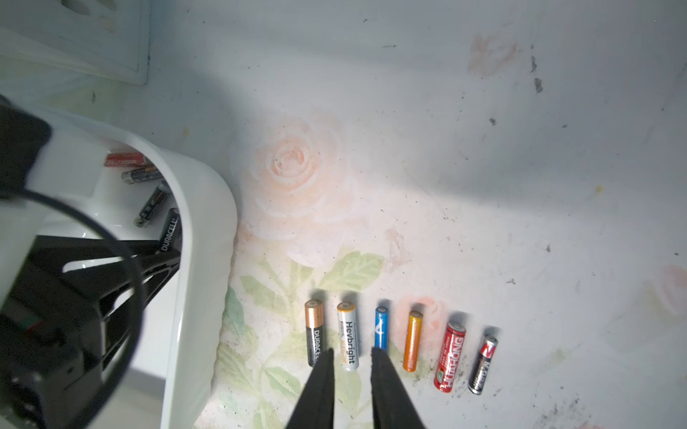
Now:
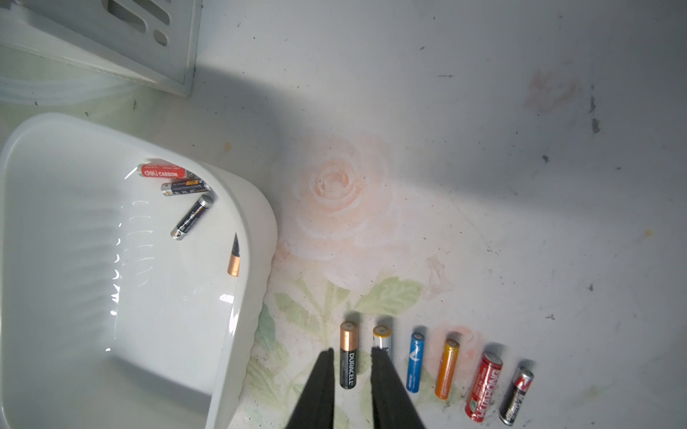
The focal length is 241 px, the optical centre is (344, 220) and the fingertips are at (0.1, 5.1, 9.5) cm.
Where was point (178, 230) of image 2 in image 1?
[140, 217]
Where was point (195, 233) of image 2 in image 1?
[157, 219]
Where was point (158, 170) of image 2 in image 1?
[117, 159]
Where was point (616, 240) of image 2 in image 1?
[568, 199]
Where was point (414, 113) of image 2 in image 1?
[362, 85]
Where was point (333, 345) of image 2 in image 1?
[301, 325]
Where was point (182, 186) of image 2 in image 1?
[142, 172]
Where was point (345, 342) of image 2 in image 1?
[310, 319]
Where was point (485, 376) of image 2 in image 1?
[449, 345]
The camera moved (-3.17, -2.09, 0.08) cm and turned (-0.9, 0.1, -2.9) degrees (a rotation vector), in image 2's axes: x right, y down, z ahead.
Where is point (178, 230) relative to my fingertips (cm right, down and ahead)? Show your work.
Match in image 1: (140, 217)
Lens distortion: small
Corrected for the turn = (140, 217) rotated by (0.9, -0.1, 2.9) degrees = (140, 203)
Parallax in x = 140 - 178 = -38 px
Pixels from centre = 140 - 344 = -204 px
Depth = (focal length * move right - pixels from centre * move ahead) / parallax = (241 * (-3.17) - (-204) * 0.08) / (-38) = (-763.97 - (-16.32)) / (-38) = -747.65 / (-38) = 19.7 cm
Right of the camera = (x - centre x) * depth / focal length = (178 - 344) * 19.7 / 241 = -13.6 cm
Down from the camera = (y - centre y) * depth / focal length = (230 - 220) * 19.7 / 241 = 0.8 cm
From the fingertips = (right, down, depth) - fingertips = (-13.6, 0.8, 19.7) - (0.1, 5.1, 9.5) = (-13.7, -4.3, 10.2) cm
If I closed now, would that point be between the fingertips? no
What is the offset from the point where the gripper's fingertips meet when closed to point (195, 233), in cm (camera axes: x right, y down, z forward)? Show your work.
Match in image 1: (157, 219)
Lens distortion: small
Corrected for the turn = (157, 219) rotated by (0.9, -0.1, 2.9) degrees = (157, 206)
Parallax in x = 157 - 195 = -38 px
Pixels from centre = 157 - 344 = -187 px
Depth = (focal length * move right - pixels from centre * move ahead) / parallax = (241 * (-3.17) - (-187) * 0.08) / (-38) = (-763.97 - (-14.96)) / (-38) = -749.01 / (-38) = 19.7 cm
Right of the camera = (x - centre x) * depth / focal length = (195 - 344) * 19.7 / 241 = -12.2 cm
Down from the camera = (y - centre y) * depth / focal length = (233 - 220) * 19.7 / 241 = 1.1 cm
From the fingertips = (right, down, depth) - fingertips = (-12.2, 1.1, 19.7) - (0.1, 5.1, 9.5) = (-12.3, -4.0, 10.2) cm
If I closed now, would that point be between the fingertips? no
